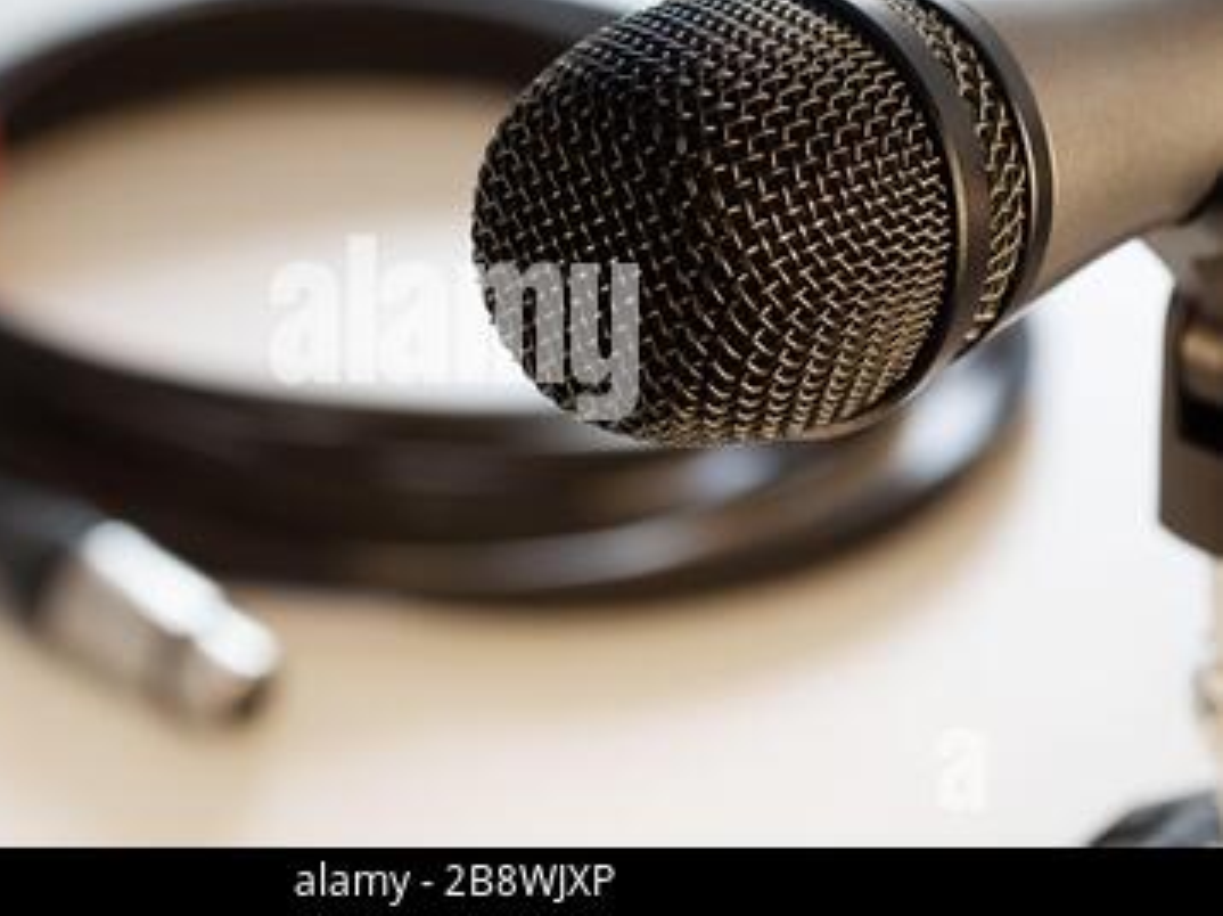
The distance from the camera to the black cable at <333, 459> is 65 centimeters.
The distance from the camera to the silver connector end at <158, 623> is 61 centimeters.
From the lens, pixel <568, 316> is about 46 centimeters away.
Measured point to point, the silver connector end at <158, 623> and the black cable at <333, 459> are 5 centimeters apart.
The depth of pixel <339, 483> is 64 centimeters.
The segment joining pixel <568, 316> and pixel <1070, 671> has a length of 19 centimeters.
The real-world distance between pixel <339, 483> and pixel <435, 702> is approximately 5 centimeters.
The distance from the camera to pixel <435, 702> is 62 centimeters.
